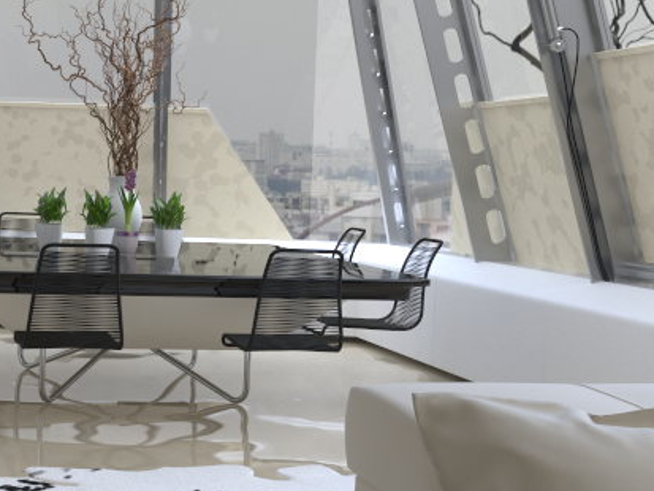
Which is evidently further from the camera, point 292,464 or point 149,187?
point 149,187

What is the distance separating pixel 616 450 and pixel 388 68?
343 inches

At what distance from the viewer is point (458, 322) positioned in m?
8.69

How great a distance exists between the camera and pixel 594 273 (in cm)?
764

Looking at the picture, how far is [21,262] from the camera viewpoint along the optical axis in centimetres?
681

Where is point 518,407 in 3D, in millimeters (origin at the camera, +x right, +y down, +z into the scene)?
(277, 237, 2106)

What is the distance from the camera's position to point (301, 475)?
5775 millimetres

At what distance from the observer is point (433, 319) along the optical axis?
9089 mm

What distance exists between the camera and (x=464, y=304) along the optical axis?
861 centimetres

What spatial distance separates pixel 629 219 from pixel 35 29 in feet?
16.2

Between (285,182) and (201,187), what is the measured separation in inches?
25.7

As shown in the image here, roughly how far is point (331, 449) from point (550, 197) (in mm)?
2652

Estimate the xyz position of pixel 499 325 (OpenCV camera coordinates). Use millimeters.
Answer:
(964, 450, 8126)

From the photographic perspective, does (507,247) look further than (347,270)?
Yes

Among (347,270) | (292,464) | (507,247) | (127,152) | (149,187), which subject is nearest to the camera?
(292,464)

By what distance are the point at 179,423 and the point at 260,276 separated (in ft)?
2.94

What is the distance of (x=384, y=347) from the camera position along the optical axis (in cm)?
1041

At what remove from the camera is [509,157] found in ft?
28.9

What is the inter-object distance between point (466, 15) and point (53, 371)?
3395mm

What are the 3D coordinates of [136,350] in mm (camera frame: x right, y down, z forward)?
(-1296, 721, 9533)

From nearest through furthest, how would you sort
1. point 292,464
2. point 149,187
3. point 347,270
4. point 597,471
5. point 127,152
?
point 597,471
point 292,464
point 347,270
point 127,152
point 149,187

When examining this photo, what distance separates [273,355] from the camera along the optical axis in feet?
31.6
